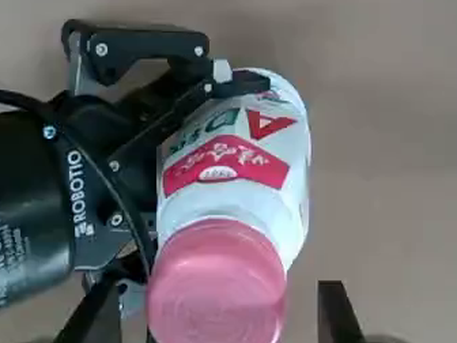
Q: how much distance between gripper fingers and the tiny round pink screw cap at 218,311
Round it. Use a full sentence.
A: From the fingertips, the distance to the tiny round pink screw cap at 218,311 comes to 1 centimeter.
